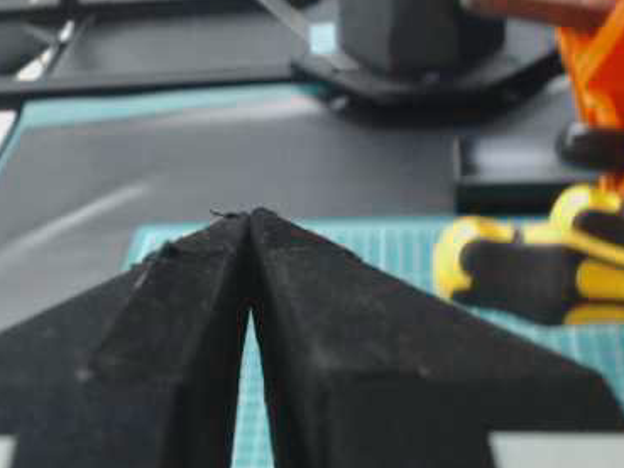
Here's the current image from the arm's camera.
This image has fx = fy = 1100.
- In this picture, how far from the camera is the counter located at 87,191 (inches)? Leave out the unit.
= 26.6
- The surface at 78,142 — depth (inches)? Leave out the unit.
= 28.4
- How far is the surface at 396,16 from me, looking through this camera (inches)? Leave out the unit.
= 28.3
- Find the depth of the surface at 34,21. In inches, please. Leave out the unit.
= 35.1
